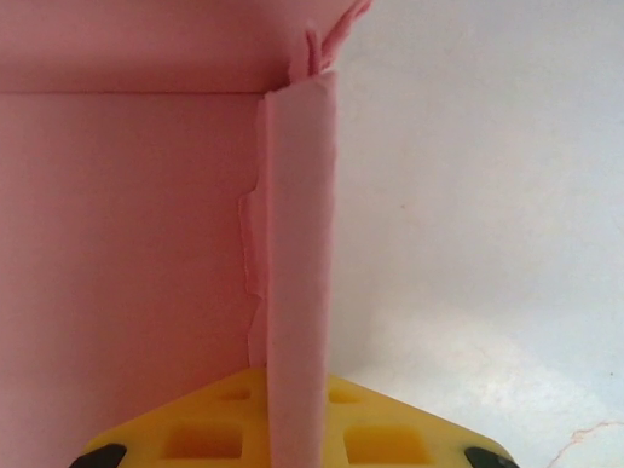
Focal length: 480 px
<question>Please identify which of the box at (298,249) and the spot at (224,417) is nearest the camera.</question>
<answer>the box at (298,249)</answer>
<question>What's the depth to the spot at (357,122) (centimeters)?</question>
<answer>around 8.8 cm</answer>
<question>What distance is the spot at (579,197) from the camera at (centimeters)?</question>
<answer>around 11.3 cm</answer>
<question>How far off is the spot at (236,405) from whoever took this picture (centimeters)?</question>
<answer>around 7.5 cm</answer>
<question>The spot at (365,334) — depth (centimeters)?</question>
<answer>around 10.0 cm</answer>
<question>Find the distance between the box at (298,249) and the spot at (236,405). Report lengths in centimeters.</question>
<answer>around 3.9 cm</answer>
